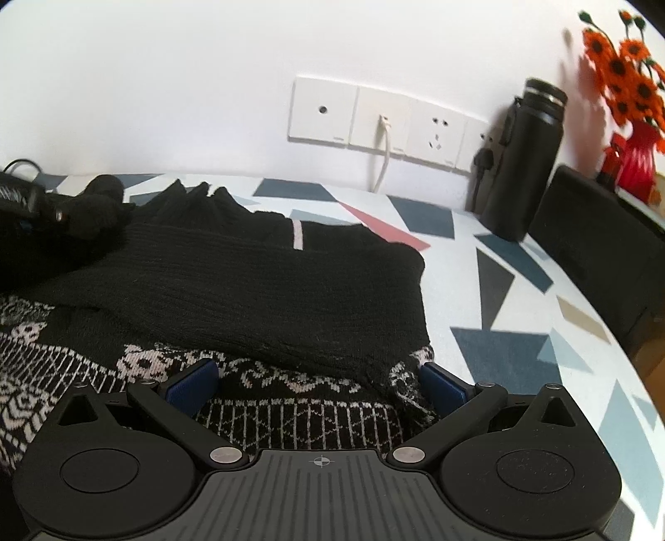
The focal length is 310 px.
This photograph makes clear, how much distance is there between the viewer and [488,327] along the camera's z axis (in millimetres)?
233

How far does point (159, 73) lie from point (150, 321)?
1.318ft

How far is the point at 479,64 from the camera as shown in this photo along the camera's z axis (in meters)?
0.33

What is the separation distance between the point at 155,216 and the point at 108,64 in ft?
1.08

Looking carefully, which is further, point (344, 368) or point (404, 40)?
point (404, 40)

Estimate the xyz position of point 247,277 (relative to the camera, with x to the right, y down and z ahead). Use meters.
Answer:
(-0.046, -0.008, 0.199)

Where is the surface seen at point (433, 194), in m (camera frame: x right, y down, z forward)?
(0.186, -0.152, 0.456)

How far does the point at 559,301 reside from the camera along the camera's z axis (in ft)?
0.95

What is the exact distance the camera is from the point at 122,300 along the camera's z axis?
157 millimetres

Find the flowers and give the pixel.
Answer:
[624,71]

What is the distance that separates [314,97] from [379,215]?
0.624 ft

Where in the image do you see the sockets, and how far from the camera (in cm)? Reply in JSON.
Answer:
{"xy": [387, 121], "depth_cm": 38.0}

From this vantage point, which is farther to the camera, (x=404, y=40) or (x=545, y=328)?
(x=404, y=40)

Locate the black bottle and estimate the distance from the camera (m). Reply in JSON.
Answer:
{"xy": [524, 162], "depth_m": 0.337}

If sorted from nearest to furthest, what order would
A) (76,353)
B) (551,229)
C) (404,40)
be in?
1. (76,353)
2. (404,40)
3. (551,229)

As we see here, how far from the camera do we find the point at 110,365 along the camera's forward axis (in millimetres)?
125

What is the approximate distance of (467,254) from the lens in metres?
0.33

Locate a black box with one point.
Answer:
(599, 241)

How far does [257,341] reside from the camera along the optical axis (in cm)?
15.5

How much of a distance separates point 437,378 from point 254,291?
12.1cm

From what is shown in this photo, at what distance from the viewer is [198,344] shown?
0.497ft
